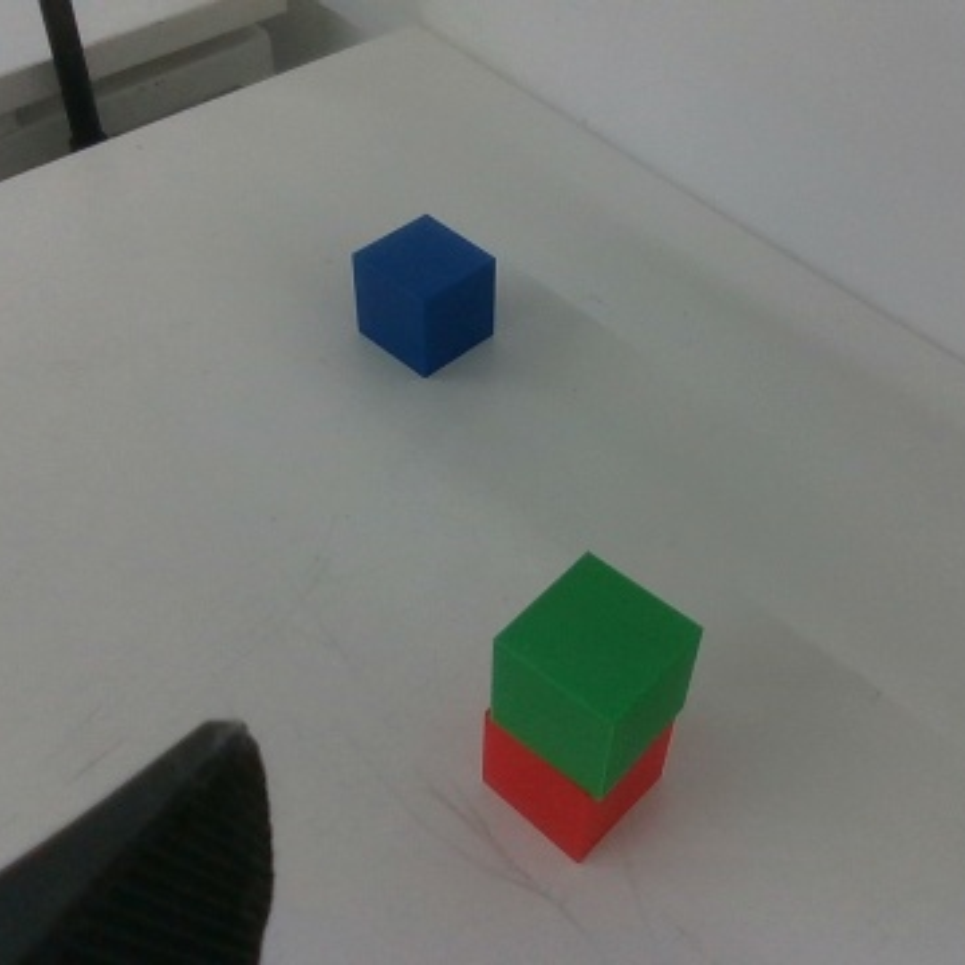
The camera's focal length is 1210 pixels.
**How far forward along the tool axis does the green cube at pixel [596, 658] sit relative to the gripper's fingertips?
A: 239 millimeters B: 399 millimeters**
A: 239 millimeters

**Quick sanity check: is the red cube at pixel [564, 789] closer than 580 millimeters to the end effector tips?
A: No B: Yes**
B: Yes

